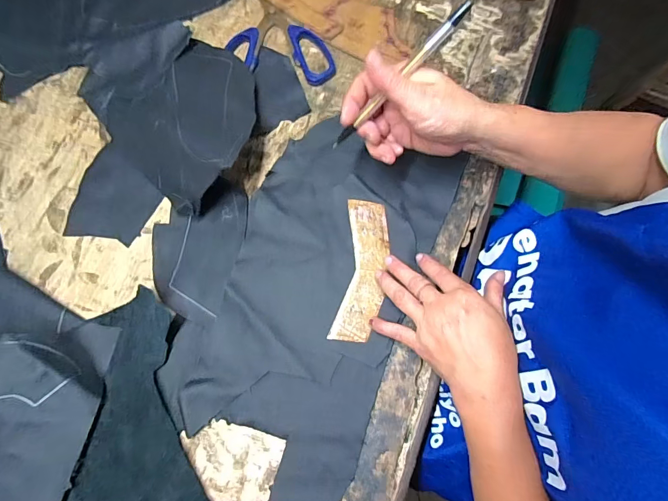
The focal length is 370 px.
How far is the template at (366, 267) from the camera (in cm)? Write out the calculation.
Edge pixels: (373, 202), (351, 342)
Physical span ≈ 14.0 cm
Span in the image = sqrt((373 - 351)^2 + (342 - 202)^2) = 142 px
Depth = focal length * physical span / span in the image = 370 * 14.0 / 142 = 36.5 cm
